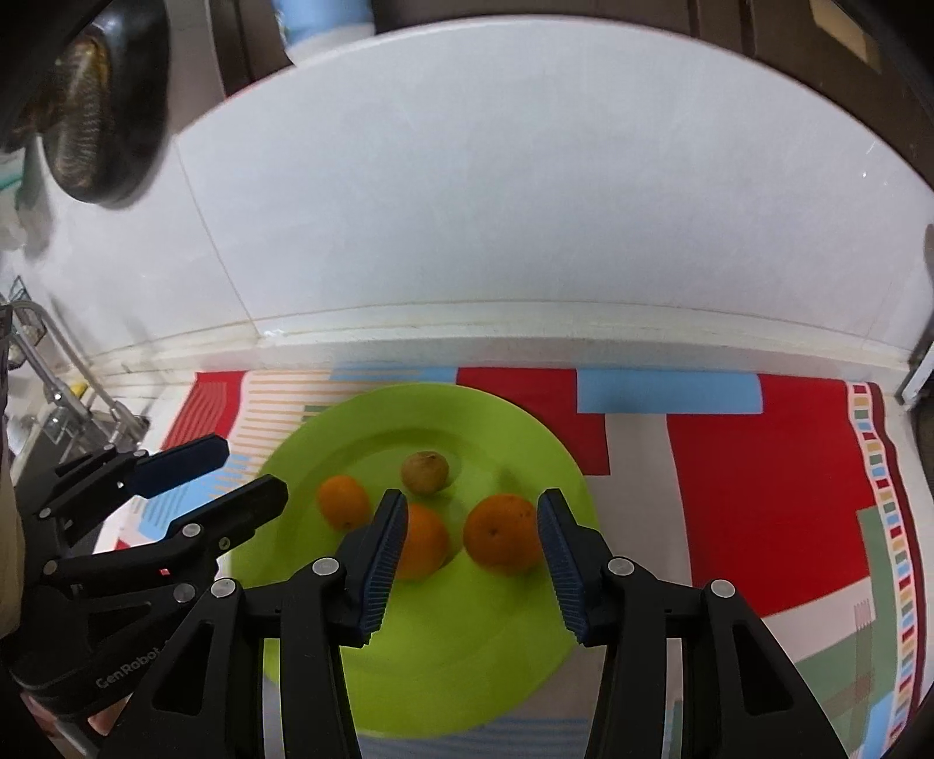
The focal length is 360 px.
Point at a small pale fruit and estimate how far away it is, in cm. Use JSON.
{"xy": [426, 470], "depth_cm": 19.9}
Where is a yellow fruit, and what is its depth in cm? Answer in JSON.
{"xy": [345, 507], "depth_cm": 18.6}
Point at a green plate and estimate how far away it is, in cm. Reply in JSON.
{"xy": [465, 644], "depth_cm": 15.0}
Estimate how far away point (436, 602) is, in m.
0.17
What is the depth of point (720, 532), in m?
0.17
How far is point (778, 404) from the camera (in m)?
0.21
